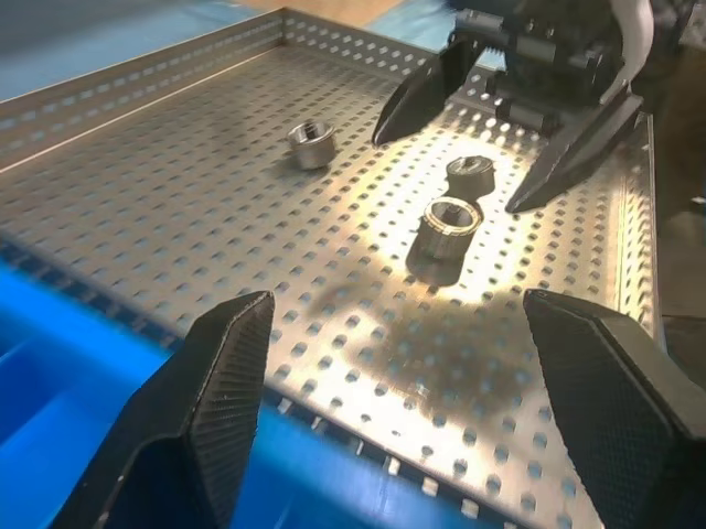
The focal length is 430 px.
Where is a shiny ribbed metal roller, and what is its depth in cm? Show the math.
Location: (449, 225)
Edge pixels: (432, 257), (460, 200)
Span in the image = √((460 - 432)² + (257 - 200)²) = 64 px
Physical span ≈ 3.8 cm
Distance from the camera = focal length · physical span / span in the image = 430 · 3.8 / 64 = 25.5 cm
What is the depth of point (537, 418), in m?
0.193
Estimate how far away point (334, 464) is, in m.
0.118
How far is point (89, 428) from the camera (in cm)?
16.2
